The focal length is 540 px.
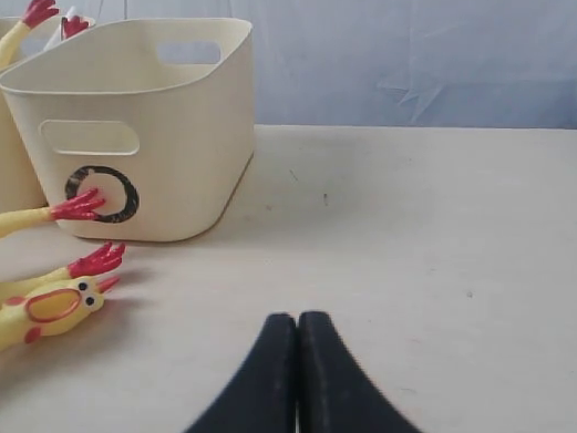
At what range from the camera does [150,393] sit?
0.34 m

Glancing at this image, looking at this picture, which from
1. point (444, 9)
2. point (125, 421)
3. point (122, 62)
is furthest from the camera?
point (444, 9)

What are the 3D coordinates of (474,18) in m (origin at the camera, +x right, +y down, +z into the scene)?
(0.237, -0.252, 0.691)

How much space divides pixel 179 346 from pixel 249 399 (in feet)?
1.02

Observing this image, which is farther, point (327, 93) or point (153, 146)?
point (327, 93)

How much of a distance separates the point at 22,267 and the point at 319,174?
0.29 m

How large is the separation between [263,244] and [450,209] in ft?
0.58

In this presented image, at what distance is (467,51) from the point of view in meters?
0.71

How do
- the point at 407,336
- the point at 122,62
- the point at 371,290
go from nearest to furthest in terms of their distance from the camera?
1. the point at 407,336
2. the point at 371,290
3. the point at 122,62

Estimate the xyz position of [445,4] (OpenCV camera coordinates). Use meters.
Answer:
(0.200, -0.269, 0.690)

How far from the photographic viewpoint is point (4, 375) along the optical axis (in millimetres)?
366

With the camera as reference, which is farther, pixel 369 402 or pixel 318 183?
pixel 318 183

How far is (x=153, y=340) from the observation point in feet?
1.26

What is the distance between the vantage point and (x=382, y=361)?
0.35m

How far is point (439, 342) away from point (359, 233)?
0.14 meters

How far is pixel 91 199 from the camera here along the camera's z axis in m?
0.46

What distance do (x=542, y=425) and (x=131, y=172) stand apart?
333 millimetres

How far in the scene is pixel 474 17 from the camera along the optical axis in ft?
2.26

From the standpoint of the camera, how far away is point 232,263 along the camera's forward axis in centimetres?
45.4

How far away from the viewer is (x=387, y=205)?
0.52 metres

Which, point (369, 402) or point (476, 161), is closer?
point (369, 402)

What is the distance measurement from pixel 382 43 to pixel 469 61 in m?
0.12

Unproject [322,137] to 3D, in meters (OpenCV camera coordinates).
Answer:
(0.041, -0.095, 0.656)
